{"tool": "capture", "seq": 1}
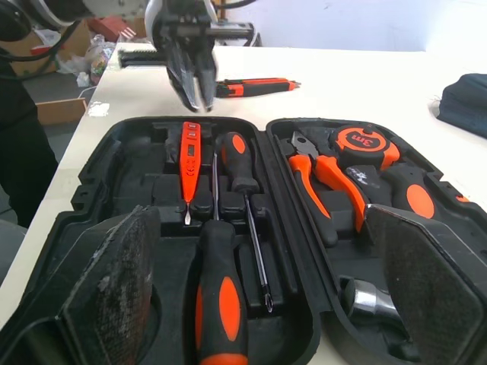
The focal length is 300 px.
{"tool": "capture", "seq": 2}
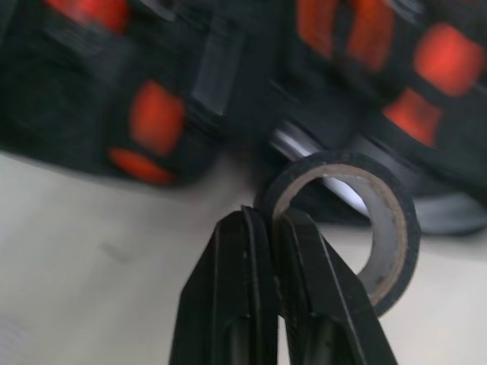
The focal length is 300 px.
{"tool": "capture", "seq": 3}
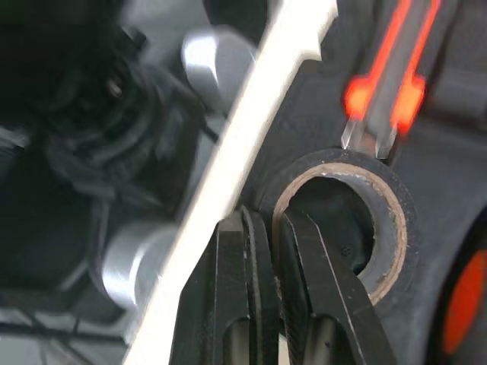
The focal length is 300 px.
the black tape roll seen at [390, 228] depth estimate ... 4 inches.
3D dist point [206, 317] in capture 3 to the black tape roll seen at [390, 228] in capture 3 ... 3 inches.
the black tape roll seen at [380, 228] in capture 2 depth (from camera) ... 4 inches.
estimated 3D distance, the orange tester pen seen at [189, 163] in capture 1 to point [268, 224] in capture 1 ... 3 inches.
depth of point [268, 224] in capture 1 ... 8 inches.
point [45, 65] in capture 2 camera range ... 6 inches.
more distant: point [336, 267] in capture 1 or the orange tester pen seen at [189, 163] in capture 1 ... The orange tester pen seen at [189, 163] in capture 1.
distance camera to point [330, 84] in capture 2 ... 7 inches.
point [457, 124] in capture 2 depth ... 7 inches.
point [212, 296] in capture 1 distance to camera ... 6 inches.
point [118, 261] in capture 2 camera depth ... 6 inches.
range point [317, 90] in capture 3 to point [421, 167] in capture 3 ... 2 inches.
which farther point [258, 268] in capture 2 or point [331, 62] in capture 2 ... Point [331, 62] in capture 2.
